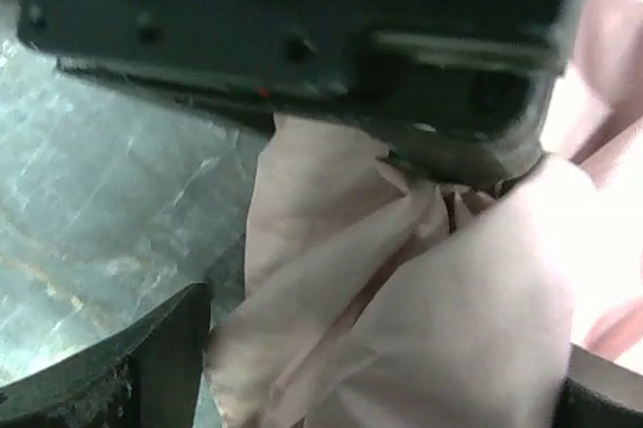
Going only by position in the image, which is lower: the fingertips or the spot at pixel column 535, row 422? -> the spot at pixel column 535, row 422
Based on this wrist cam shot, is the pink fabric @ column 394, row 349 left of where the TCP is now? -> no
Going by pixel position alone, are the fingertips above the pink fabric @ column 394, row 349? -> yes
